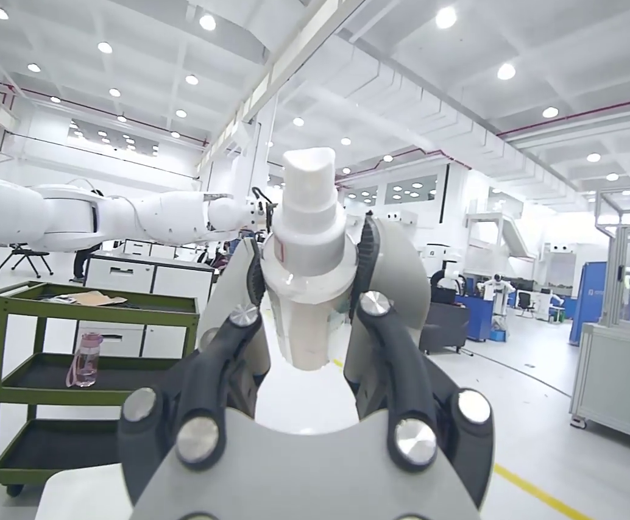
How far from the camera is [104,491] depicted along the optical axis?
0.536m

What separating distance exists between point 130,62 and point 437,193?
648.9 centimetres

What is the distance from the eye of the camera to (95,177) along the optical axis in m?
6.735

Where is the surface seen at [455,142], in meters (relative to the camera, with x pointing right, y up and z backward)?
(2.451, 2.059, -4.871)

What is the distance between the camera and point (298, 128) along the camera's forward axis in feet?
19.626

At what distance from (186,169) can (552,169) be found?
8.524 metres

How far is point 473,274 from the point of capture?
5.622 meters

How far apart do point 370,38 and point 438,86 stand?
1.416 m

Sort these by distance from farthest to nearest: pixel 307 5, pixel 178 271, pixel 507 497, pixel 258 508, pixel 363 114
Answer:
pixel 363 114
pixel 307 5
pixel 178 271
pixel 507 497
pixel 258 508

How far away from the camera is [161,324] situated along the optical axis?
3.654 ft

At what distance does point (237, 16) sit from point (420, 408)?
14.802 feet

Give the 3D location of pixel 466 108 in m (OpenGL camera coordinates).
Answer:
(2.558, 2.568, -4.629)

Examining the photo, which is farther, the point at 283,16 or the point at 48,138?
the point at 48,138

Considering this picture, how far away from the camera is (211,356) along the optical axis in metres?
0.078

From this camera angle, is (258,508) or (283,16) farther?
(283,16)

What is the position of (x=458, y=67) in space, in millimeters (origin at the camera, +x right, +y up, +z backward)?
(2030, 2729, -3806)

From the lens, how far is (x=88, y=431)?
4.373ft

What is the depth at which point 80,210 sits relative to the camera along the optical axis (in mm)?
504

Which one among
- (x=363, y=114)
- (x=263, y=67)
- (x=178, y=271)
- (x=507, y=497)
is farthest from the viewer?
(x=363, y=114)

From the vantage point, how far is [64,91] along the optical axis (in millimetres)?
5946

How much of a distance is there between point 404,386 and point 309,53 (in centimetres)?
409.0

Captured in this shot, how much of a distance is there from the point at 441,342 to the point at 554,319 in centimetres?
387.5

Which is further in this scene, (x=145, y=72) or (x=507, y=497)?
(x=145, y=72)
